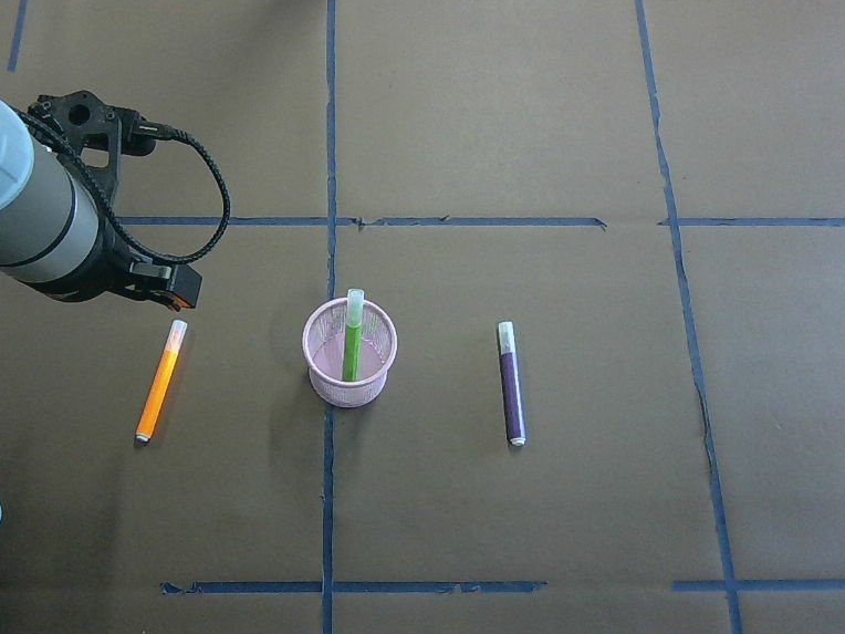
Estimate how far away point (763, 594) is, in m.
0.759
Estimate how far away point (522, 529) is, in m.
0.781
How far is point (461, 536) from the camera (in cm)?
77.3
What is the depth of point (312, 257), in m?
0.883
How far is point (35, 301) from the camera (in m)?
0.859
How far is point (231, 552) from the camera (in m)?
0.766
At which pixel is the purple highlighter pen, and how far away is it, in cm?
(507, 331), 85.3 cm
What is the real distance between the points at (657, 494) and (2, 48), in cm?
93.5
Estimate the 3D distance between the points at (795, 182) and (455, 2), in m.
0.475
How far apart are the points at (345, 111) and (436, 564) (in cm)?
53.6
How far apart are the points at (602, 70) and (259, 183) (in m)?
0.456
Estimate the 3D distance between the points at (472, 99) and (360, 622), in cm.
62.2
